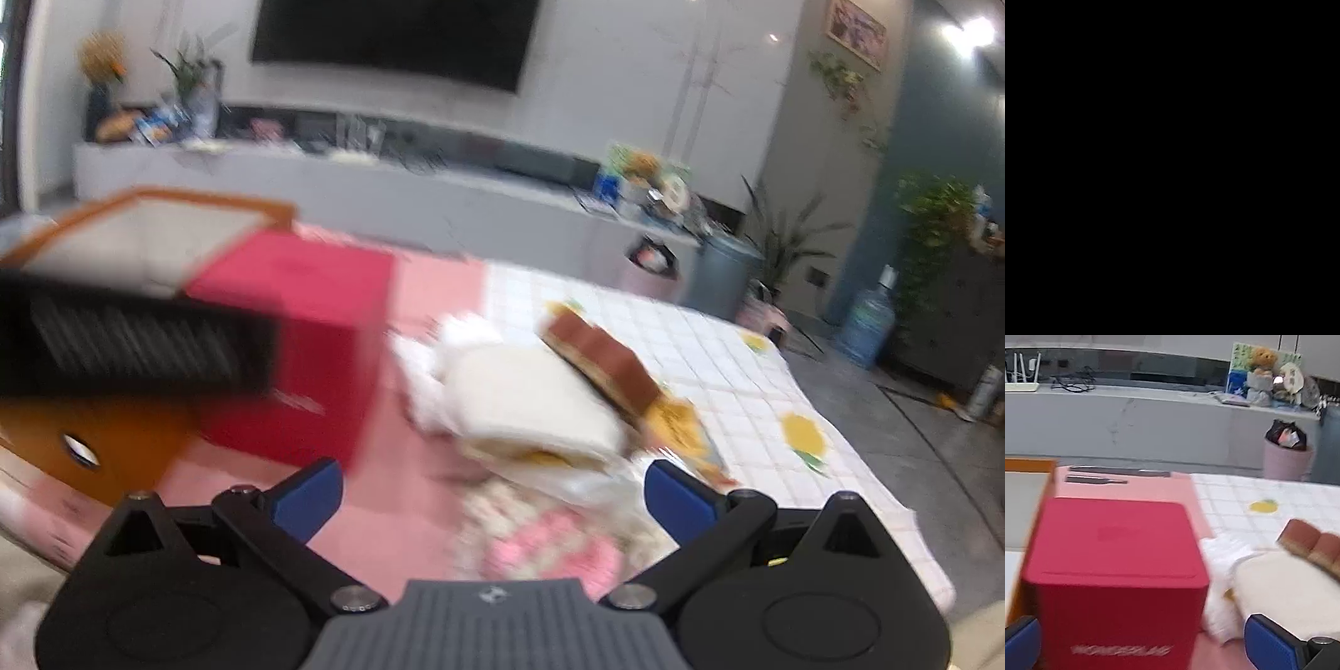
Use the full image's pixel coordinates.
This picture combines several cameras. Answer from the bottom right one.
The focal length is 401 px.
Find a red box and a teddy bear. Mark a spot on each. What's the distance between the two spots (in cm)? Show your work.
Red box: pixel (1118, 597), depth ≈ 24.3 cm
Teddy bear: pixel (1263, 362), depth ≈ 182.3 cm
Difference in the image plane ≈ 106.0 cm
Depth difference = 182.3 - 24.3 = 158.0 cm
Distance = √(difference in the image plane² + depth difference²) = √(106.0² + 158.0²) = 190.3 cm
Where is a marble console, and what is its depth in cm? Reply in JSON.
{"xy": [1044, 419], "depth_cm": 175.2}
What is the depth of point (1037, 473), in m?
0.422
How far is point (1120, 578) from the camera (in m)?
0.247
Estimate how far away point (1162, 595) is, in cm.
24.6
